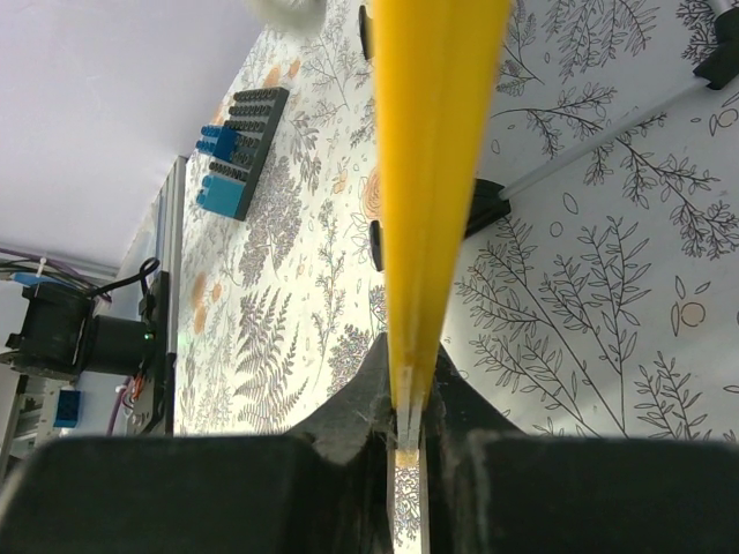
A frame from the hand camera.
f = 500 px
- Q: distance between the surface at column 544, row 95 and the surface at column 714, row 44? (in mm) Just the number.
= 68
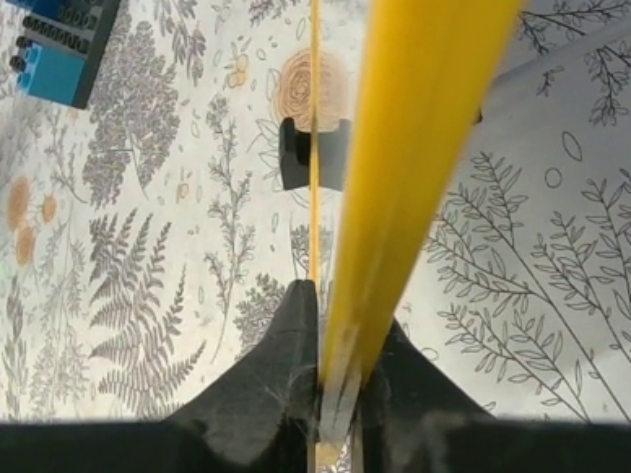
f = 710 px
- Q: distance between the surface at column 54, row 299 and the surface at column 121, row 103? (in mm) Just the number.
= 132
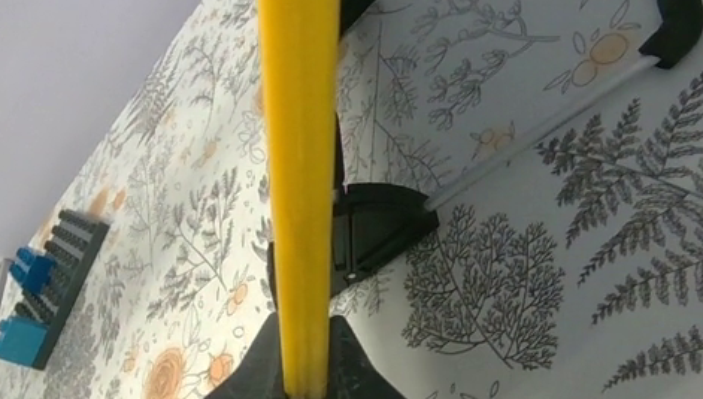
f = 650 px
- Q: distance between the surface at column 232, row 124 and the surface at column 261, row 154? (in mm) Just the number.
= 61
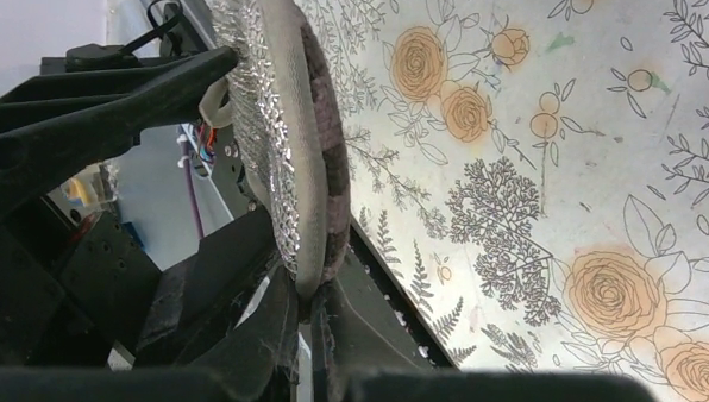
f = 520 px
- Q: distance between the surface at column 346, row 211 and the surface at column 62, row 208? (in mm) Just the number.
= 133
